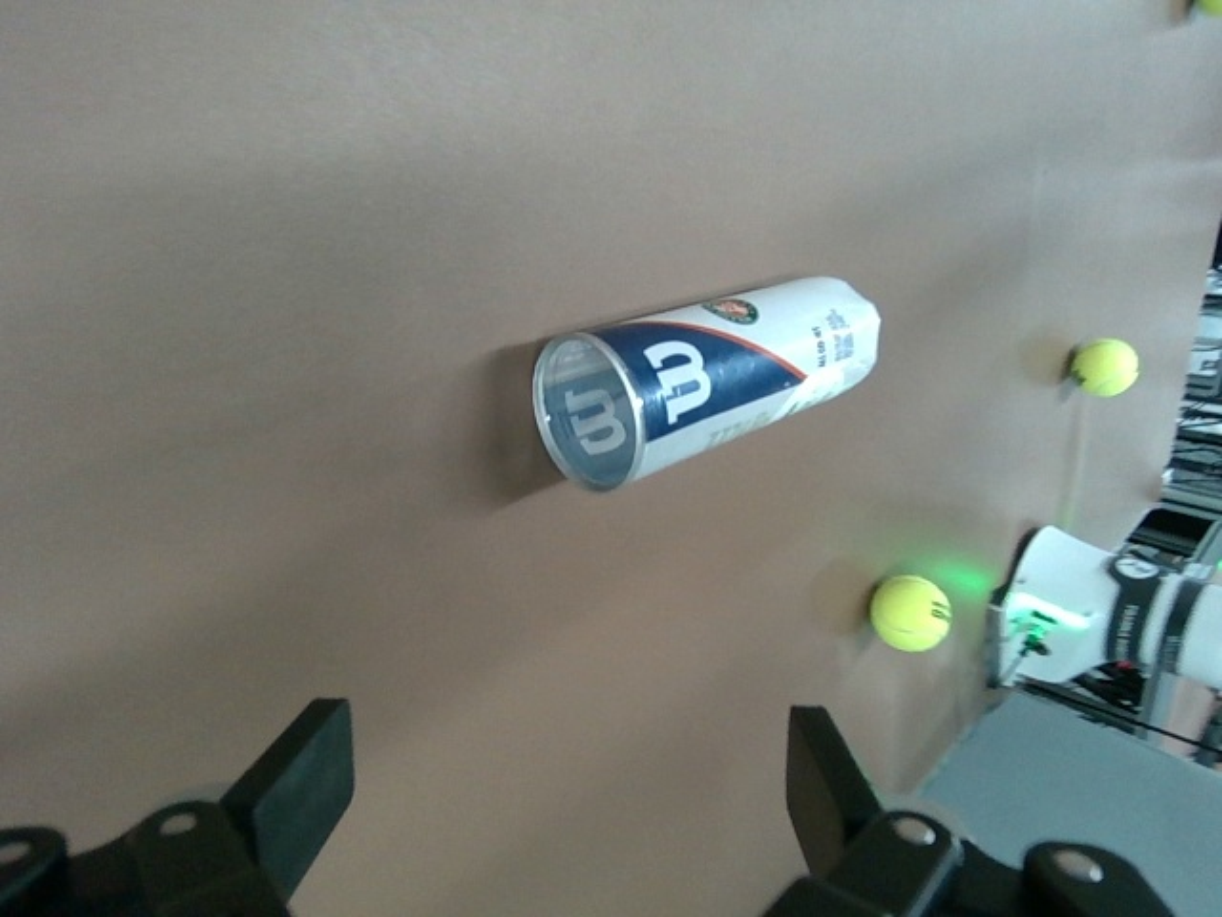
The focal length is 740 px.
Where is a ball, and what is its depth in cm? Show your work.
Location: (909, 610)
Opposite edges: (871, 613), (949, 613)
Size in pixels = 949 − 871 = 78 px
Real size ≈ 6.5 cm
Distance = focal length × real size / size in pixels = 740 × 6.5 / 78 = 61.7 cm
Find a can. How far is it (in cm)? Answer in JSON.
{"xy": [646, 392], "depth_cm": 31.9}
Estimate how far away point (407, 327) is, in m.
0.312
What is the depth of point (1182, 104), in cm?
94.3
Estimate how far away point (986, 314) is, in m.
0.692
